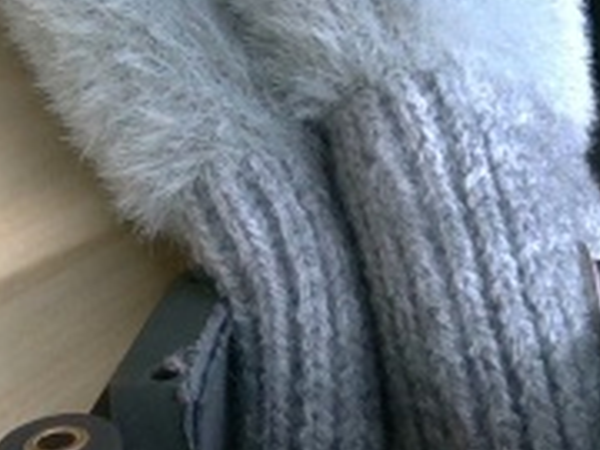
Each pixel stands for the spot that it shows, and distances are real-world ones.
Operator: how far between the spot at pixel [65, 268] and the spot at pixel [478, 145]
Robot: ~74 mm
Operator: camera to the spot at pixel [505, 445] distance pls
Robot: Around 75 mm.
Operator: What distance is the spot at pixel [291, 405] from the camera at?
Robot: Close to 80 mm.
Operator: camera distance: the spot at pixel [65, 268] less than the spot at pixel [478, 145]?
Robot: No
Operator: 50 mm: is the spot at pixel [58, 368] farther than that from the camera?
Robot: Yes
